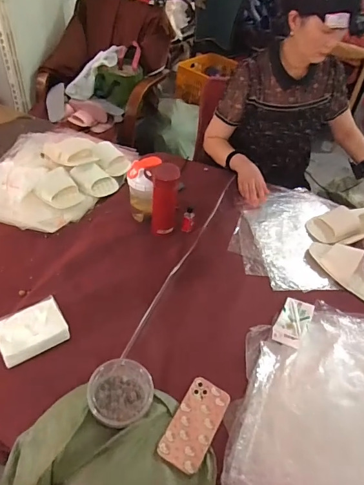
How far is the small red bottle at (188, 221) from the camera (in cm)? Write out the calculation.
Opposite edges: (190, 207), (186, 233)
Physical size: about 7.4 cm
Size in the image = sqrt((190 - 186)^2 + (233 - 207)^2) = 26 px
Focal length: about 360 px
Depth = focal length * physical size / size in the image = 360 * 7.4 / 26 = 102.5 cm
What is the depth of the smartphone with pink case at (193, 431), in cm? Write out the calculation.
Opposite edges: (217, 386), (173, 465)
Physical size: about 17.2 cm
Size in the image = sqrt((217 - 173)^2 + (465 - 386)^2) = 90 px
Depth = focal length * physical size / size in the image = 360 * 17.2 / 90 = 68.8 cm
